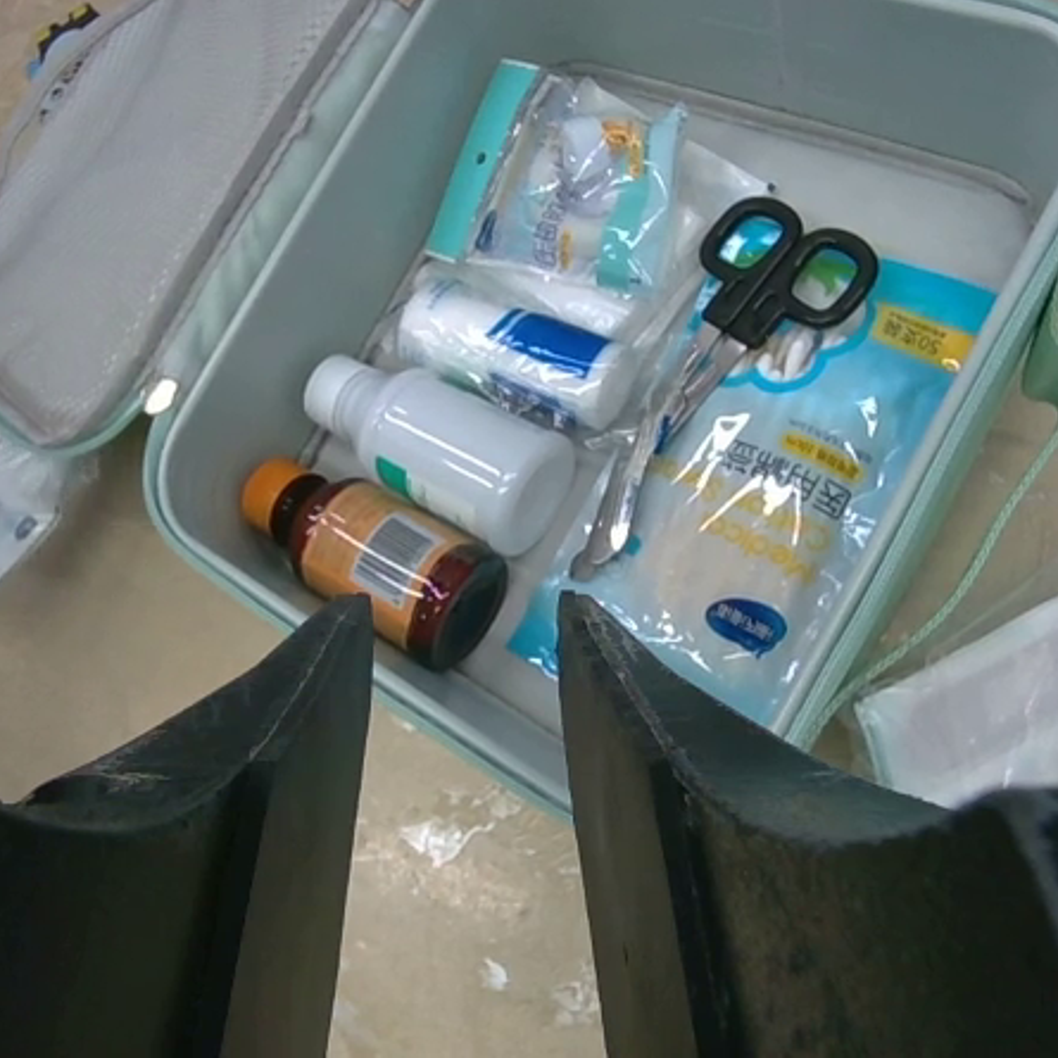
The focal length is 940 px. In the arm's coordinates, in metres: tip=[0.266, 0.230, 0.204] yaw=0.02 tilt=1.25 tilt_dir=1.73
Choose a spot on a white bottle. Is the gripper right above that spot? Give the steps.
White bottle: pixel (467, 462)
Where the gripper would land: (677, 730)
Gap right in the picture ≈ -0.052 m
Gap up in the picture ≈ 0.083 m
Picture right, in the arm's axes = (cos(yaw), sin(yaw)) = (cos(0.02), sin(0.02)) = (1.000, 0.020)
Picture up, in the arm's axes = (-sin(yaw), cos(yaw)) = (-0.020, 1.000)
Move = gap right · picture right + gap up · picture up = -0.052 · (1.000, 0.020) + 0.083 · (-0.020, 1.000) = (-0.054, 0.082) m
Target = tip + move = (0.266, 0.230) + (-0.054, 0.082) = (0.212, 0.312) m
Distance to move = √((-0.054)² + 0.082²) = 0.098 m
Lined up (within 0.02 m)? 0.098 ≥ 0.02, so no
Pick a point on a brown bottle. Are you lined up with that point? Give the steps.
Brown bottle: pixel (357, 540)
Where the gripper would land: (677, 730)
Gap right in the picture ≈ -0.092 m
Gap up in the picture ≈ 0.060 m
Picture right, in the arm's axes = (cos(yaw), sin(yaw)) = (cos(0.02), sin(0.02)) = (1.000, 0.020)
Picture up, in the arm's axes = (-sin(yaw), cos(yaw)) = (-0.020, 1.000)
Move = gap right · picture right + gap up · picture up = -0.092 · (1.000, 0.020) + 0.060 · (-0.020, 1.000) = (-0.093, 0.058) m
Target = tip + move = (0.266, 0.230) + (-0.093, 0.058) = (0.173, 0.288) m
Distance to move = √((-0.093)² + 0.058²) = 0.110 m
Lined up (within 0.02 m)? 0.110 ≥ 0.02, so no
